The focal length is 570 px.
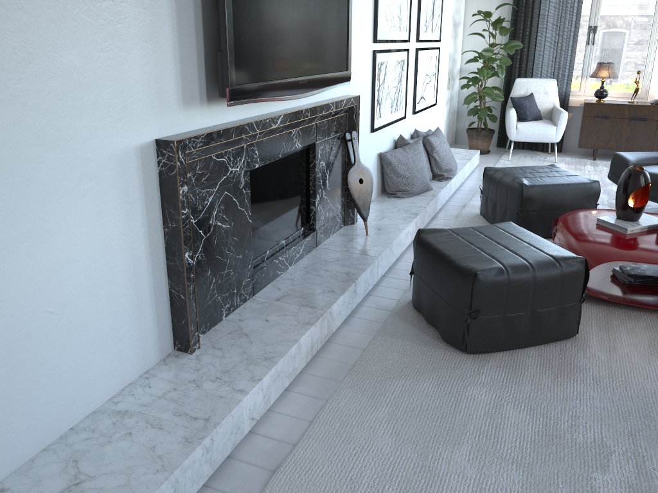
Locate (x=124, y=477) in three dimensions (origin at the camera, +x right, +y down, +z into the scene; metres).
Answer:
(-0.52, 0.65, 1.46)

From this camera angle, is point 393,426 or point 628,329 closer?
point 393,426

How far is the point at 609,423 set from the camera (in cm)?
191

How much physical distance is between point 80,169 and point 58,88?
22cm

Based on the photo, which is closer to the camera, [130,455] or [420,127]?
[130,455]

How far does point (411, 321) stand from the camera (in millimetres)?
2593

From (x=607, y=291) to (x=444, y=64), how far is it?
129 inches

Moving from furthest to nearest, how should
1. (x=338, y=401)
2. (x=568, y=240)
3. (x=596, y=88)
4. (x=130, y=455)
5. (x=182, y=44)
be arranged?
(x=596, y=88) > (x=568, y=240) > (x=338, y=401) > (x=182, y=44) > (x=130, y=455)

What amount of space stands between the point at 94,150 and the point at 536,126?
17.0 feet

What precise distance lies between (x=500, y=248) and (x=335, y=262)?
0.83 meters

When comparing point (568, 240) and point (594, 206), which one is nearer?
point (568, 240)

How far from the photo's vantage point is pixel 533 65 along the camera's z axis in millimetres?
6390

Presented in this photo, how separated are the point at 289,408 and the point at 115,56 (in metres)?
1.27

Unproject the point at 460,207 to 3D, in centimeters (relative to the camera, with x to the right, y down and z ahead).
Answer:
(101, -13, 438)

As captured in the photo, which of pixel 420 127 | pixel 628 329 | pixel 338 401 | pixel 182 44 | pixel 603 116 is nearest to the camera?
pixel 182 44

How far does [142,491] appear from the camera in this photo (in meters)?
1.42

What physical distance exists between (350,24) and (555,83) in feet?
13.5

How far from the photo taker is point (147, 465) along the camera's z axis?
4.92 feet

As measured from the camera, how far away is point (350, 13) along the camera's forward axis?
9.36 ft

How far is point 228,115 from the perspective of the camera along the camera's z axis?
2190 mm

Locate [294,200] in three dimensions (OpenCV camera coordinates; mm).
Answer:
(-172, -116, 2851)

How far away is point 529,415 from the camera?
1.95m

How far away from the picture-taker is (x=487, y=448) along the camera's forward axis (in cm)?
179
